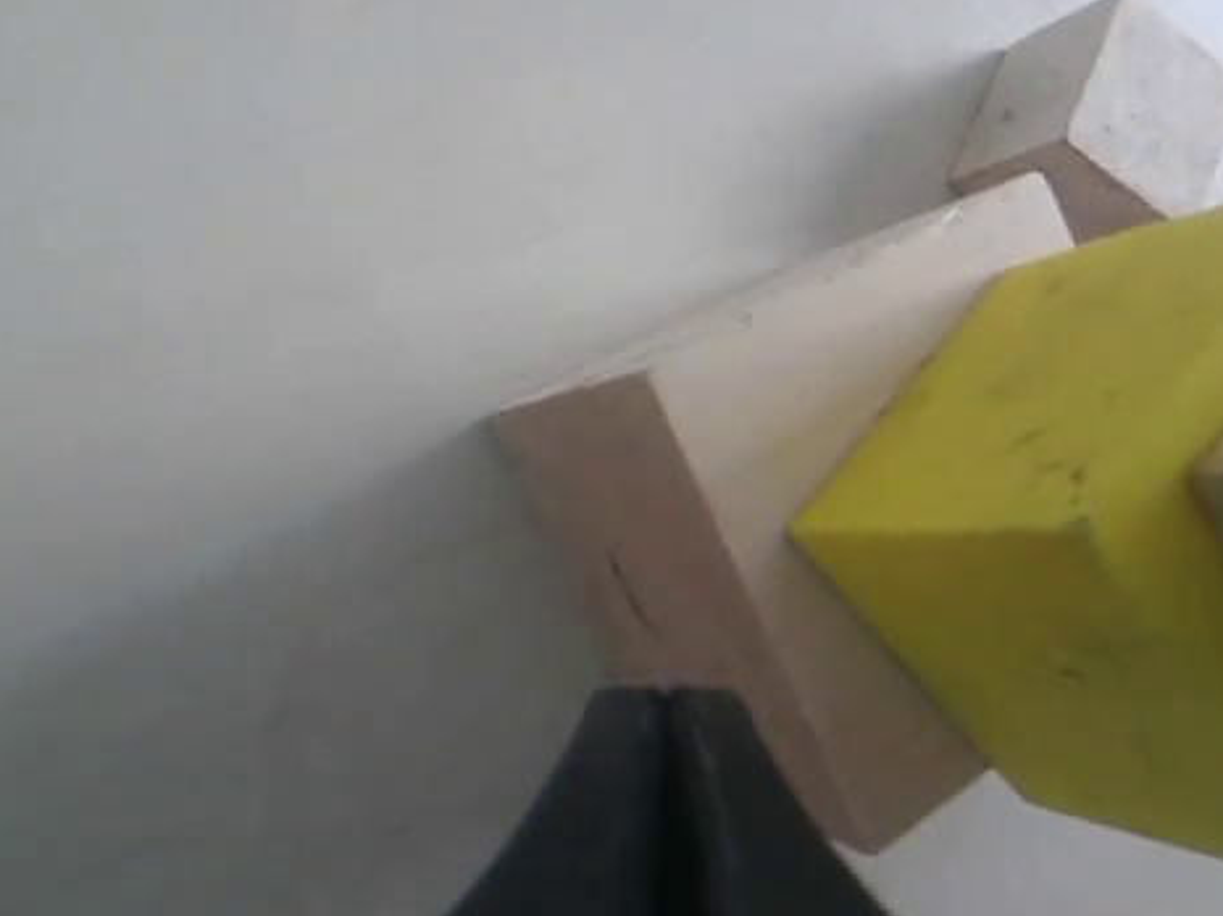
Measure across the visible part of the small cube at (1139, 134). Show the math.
True size: about 5.3 cm
Endpoints: (998, 72), (1217, 169)
Size in the image = sqrt((1217 - 998)^2 + (169 - 72)^2) = 240 px
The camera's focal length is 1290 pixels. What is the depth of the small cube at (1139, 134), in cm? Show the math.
Distance = focal length * true size / size in the image = 1290 * 5.3 / 240 = 28.5 cm
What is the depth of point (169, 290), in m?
0.23
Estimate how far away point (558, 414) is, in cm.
21.8
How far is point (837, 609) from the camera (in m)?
0.19
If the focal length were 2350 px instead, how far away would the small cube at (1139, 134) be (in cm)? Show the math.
Distance = focal length * true size / size in the image = 2350 * 5.3 / 240 = 51.9 cm
